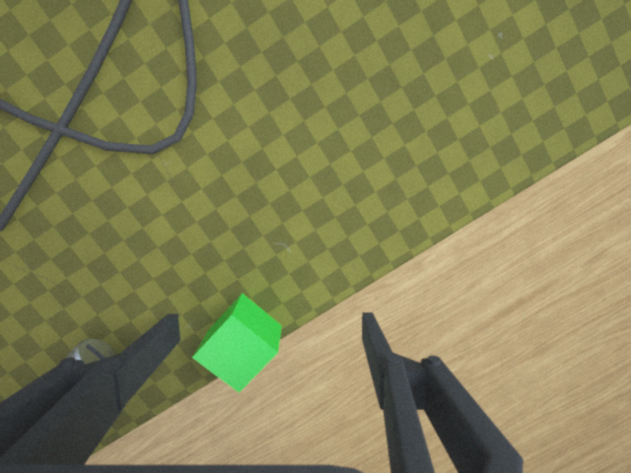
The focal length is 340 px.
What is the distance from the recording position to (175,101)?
0.168 metres

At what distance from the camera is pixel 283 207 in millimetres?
180

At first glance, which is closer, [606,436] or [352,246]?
[352,246]

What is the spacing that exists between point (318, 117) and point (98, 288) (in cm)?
14.9

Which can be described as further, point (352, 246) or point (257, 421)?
point (257, 421)

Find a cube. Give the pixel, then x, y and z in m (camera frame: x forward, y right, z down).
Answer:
[240,343], at (0.163, -0.036, 0.051)

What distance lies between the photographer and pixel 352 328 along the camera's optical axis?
1123 mm

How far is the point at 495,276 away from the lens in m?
1.109

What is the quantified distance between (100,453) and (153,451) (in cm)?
18.1

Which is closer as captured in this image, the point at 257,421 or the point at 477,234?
the point at 477,234

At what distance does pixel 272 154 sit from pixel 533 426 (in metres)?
1.513

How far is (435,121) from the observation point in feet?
0.574

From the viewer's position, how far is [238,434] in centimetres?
118.0

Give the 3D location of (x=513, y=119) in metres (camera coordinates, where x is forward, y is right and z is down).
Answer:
(0.176, 0.103, -0.061)

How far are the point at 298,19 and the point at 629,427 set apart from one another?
1776 mm

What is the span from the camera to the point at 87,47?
162 mm

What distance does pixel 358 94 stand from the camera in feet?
0.560

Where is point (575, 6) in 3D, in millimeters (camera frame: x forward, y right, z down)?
(167, 128, -113)
